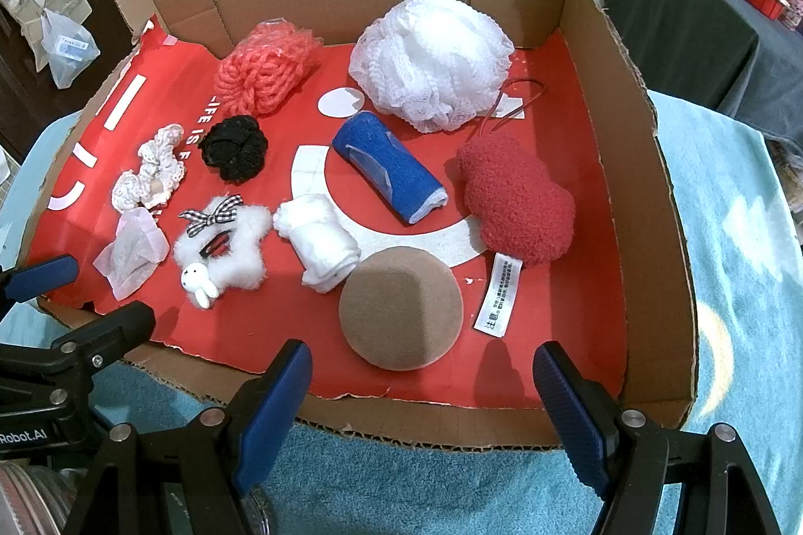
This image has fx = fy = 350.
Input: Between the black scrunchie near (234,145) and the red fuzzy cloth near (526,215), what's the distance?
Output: 15.8 centimetres.
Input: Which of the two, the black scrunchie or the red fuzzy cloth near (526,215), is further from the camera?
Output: The black scrunchie.
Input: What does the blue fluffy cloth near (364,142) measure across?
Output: 2.5 centimetres.
